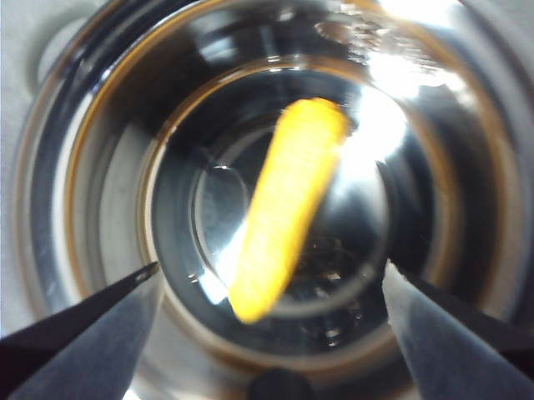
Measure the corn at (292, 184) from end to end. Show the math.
Physical size ≈ 12.9 cm
Edge pixels: (247, 322), (321, 99)
Size in pixels = sqrt((321 - 247)^2 + (322 - 99)^2) = 235 px
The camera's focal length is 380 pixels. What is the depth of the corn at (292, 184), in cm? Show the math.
Depth = focal length * physical size / size in pixels = 380 * 12.9 / 235 = 20.9 cm
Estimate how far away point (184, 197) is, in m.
0.27
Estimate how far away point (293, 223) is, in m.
0.20
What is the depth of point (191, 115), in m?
0.25
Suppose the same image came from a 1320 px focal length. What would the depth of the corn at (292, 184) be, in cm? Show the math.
Depth = focal length * physical size / size in pixels = 1320 * 12.9 / 235 = 72.5 cm
